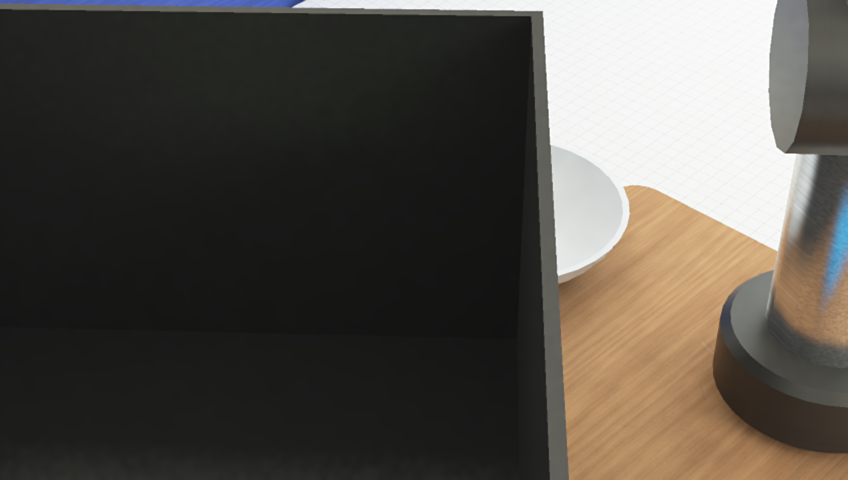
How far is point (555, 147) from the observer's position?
71.0 centimetres

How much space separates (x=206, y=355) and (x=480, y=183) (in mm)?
152

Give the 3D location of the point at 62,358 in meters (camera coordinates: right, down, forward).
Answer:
(-0.165, 0.054, 0.620)

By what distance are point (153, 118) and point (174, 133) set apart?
0.011 m

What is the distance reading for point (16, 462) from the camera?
57.0cm

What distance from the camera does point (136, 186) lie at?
58.4 centimetres

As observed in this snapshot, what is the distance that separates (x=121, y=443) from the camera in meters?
0.578

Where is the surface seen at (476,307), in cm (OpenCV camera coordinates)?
(2.4, 3.1, 61.8)

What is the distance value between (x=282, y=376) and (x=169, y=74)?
14.7cm

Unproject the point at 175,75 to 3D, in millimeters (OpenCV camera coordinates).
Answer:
(-100, -66, 550)

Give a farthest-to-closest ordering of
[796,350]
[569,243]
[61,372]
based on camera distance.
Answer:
[569,243] → [61,372] → [796,350]

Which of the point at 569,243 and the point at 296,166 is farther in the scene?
the point at 569,243

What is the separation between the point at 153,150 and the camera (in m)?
0.573

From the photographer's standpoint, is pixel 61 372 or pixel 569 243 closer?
pixel 61 372

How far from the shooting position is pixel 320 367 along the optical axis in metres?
0.614

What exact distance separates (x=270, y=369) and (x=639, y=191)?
9.10 inches

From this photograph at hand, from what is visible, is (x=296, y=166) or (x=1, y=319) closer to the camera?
(x=296, y=166)

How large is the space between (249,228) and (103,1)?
0.250m

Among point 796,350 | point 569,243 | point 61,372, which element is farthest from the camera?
point 569,243

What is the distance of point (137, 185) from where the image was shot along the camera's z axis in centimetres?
58.4

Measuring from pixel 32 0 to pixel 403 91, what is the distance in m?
0.291

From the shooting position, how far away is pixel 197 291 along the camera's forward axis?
0.619 m

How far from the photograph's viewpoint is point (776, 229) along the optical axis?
0.698 metres
